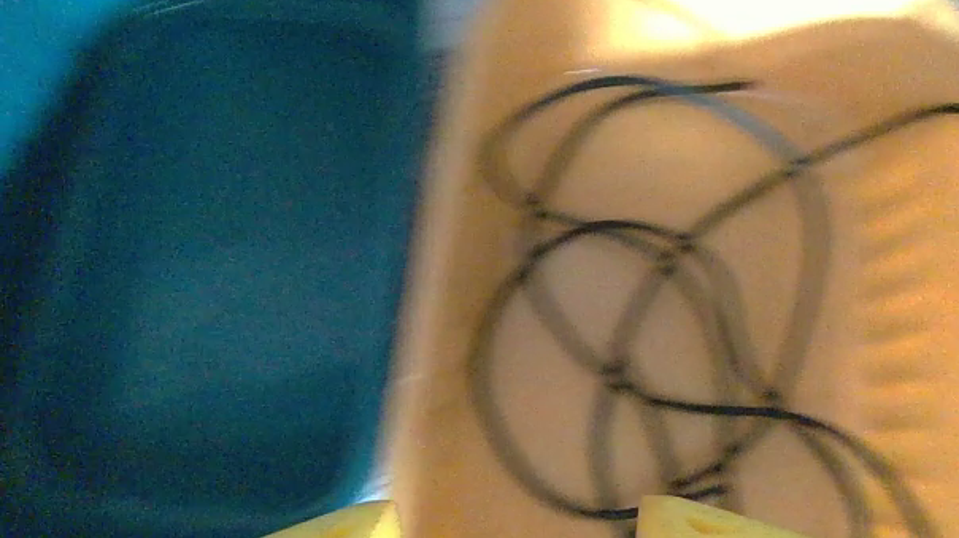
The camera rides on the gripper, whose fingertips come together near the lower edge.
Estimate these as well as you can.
Q: To aim at the orange tray at <937, 230>, where should the TCP go, across and up or down?
[1] right: 13.5 centimeters; up: 0.7 centimeters
[2] left: 13.5 centimeters; up: 0.7 centimeters
A: [1]
Q: How far does the hand need to go straight ahead to be even with the orange tray at <937, 230>?
[1] 5.6 centimeters
[2] 11.5 centimeters
A: [2]
